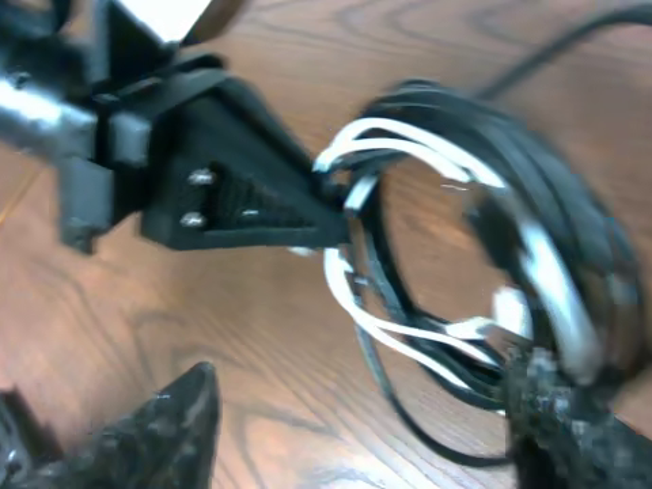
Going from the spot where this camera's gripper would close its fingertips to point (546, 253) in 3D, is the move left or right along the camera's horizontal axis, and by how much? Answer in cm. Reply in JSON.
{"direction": "right", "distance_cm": 5.6}

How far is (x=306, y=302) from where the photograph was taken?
1.377 feet

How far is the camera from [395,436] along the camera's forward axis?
12.90 inches

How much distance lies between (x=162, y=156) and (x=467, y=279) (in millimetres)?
260

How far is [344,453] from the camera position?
34.2cm

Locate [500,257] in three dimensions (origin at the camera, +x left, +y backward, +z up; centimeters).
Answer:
(-5.3, -13.0, -0.4)

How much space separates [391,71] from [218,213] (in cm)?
37.2

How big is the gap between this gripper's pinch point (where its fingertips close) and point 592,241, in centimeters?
8.2

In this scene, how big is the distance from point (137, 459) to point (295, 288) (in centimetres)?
36.8

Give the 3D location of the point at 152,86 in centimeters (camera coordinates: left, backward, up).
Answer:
(6.5, -16.8, 5.9)

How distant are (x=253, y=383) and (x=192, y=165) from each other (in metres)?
0.29

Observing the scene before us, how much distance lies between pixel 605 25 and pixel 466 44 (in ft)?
0.42

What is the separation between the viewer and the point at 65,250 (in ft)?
2.24

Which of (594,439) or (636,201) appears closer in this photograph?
(594,439)

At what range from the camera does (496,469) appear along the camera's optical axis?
28.6 centimetres

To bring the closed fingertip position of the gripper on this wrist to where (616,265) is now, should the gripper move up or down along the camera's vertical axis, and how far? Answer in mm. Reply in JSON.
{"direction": "up", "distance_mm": 29}

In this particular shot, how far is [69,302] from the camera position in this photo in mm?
620

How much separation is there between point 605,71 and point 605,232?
0.33 meters

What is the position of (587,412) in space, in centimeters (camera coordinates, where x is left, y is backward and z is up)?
(-4.2, -6.8, -2.7)

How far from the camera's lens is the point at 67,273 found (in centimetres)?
65.2

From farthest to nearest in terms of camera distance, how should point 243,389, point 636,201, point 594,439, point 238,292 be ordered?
point 238,292, point 243,389, point 636,201, point 594,439

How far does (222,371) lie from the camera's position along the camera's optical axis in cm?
43.6

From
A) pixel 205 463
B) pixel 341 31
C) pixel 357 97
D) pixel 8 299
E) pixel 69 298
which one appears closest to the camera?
pixel 205 463

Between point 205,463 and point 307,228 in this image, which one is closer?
point 205,463

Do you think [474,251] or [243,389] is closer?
[474,251]

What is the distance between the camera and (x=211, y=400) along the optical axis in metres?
0.10

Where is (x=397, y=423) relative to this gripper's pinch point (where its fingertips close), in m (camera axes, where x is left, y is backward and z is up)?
(-0.049, -0.236, -0.101)
